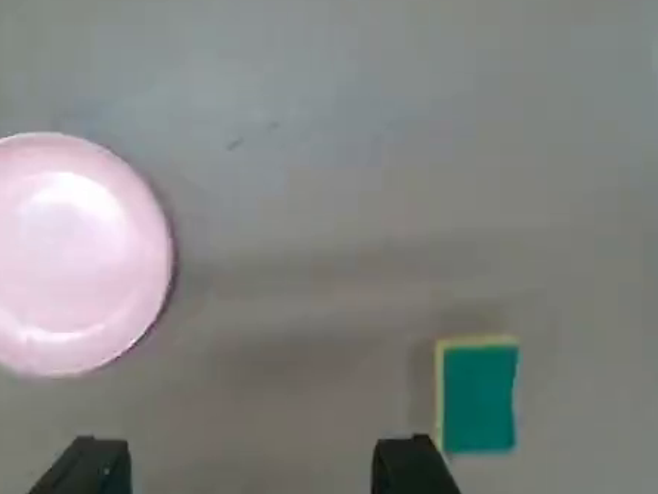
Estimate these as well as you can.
- the sponge aperture needed (centimeters): 7
- the sponge span (centimeters): 10
- camera depth of the sponge (centimeters): 50
